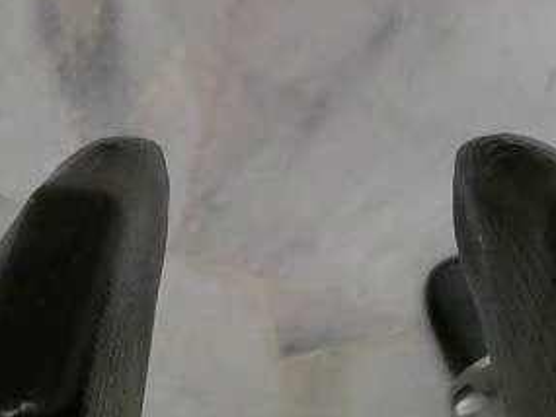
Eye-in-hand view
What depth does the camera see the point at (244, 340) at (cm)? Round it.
From the lens, the point at (244, 340) is about 67 centimetres away.
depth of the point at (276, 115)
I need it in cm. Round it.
From where the picture was taken, the point at (276, 115) is about 65 centimetres away.
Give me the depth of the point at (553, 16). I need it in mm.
The point at (553, 16) sits 616 millimetres from the camera.
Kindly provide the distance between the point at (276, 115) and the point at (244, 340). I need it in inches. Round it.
The vector from the point at (276, 115) to the point at (244, 340) has a length of 7 inches.
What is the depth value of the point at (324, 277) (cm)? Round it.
From the viewpoint of this photo, the point at (324, 277) is 65 centimetres away.
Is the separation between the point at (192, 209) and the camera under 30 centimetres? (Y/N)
N
